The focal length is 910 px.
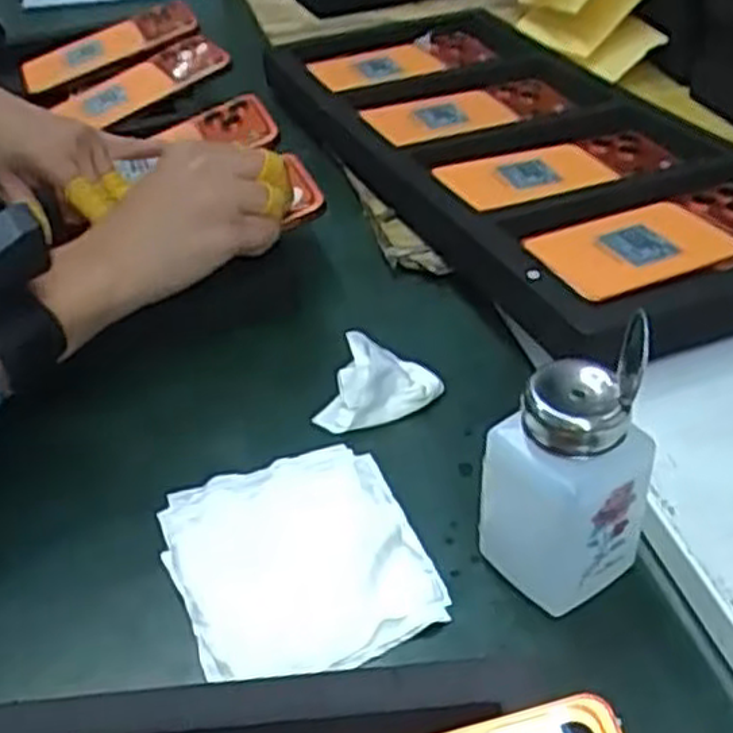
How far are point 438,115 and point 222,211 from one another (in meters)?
0.283

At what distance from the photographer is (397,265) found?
1.985ft

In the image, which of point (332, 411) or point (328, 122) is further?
point (328, 122)

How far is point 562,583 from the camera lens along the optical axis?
382 mm

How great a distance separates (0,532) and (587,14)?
0.672 meters

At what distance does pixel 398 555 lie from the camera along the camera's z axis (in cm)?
41.0

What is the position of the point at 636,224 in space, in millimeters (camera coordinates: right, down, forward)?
(164, -86, 561)

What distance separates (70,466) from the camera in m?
0.512

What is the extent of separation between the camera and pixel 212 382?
524 millimetres

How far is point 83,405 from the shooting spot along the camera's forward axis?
1.638 ft

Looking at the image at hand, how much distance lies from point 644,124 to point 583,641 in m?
0.430

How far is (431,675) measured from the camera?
1.097 ft

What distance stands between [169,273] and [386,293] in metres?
0.153

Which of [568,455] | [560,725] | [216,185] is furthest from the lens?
[216,185]

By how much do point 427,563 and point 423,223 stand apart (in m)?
0.272

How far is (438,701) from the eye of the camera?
1.080 feet

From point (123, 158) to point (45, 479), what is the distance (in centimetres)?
23.6

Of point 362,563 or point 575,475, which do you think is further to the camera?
point 362,563

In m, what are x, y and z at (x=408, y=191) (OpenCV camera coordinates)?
(0.029, -0.120, 0.632)

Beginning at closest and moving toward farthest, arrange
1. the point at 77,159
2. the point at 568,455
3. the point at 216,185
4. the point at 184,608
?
the point at 568,455, the point at 184,608, the point at 216,185, the point at 77,159

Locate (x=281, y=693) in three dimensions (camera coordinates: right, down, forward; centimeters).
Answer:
(-3.2, 12.3, 33.6)

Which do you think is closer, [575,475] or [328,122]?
[575,475]

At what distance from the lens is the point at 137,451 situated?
526 mm
